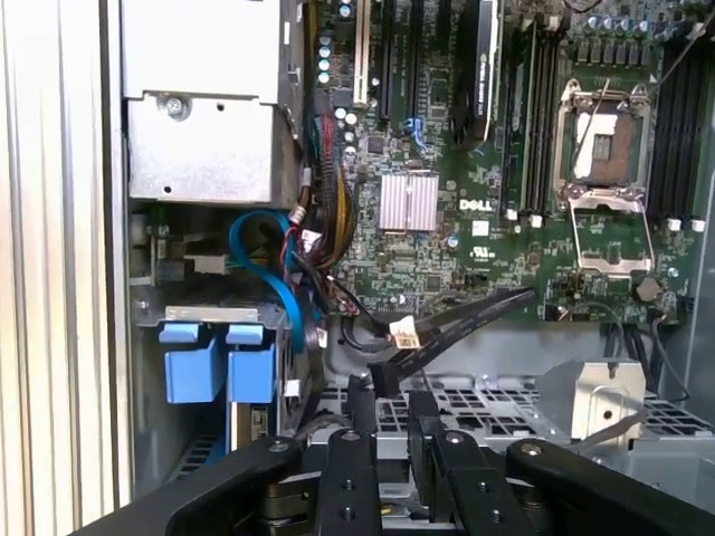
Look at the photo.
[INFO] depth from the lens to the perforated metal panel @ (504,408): 33.6 cm
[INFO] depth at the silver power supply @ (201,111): 19.1 cm
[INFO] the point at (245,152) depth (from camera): 19.4 cm
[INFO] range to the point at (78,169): 18.6 cm
